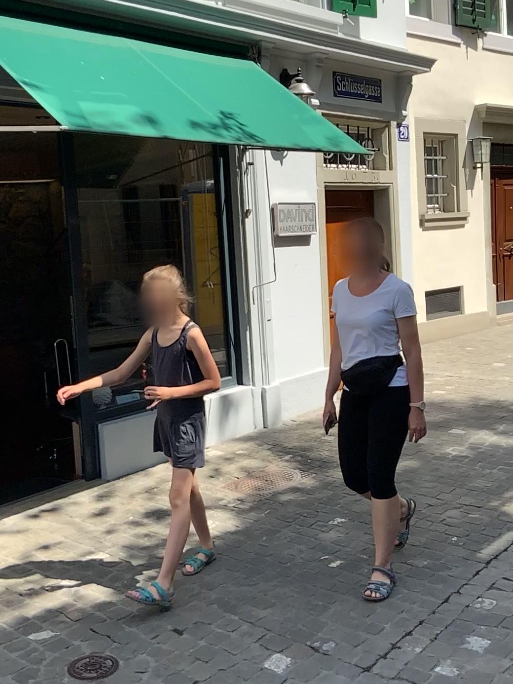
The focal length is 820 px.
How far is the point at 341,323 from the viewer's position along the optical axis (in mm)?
3600

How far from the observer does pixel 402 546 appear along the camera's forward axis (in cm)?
405

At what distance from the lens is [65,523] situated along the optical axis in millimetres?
4692

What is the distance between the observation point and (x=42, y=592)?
3.75m

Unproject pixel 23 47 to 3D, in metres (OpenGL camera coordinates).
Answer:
(-1.29, 1.62, -4.40)

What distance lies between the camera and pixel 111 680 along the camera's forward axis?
2.99 m

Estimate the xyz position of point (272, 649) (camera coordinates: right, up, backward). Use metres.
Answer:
(0.06, -1.16, -3.17)

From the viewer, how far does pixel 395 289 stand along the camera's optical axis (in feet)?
11.9

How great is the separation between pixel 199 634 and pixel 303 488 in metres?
1.75

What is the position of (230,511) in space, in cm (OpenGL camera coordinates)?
(-15, -94, -461)

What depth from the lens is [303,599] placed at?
11.7 feet

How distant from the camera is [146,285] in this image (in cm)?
358

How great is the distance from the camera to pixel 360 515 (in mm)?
4505
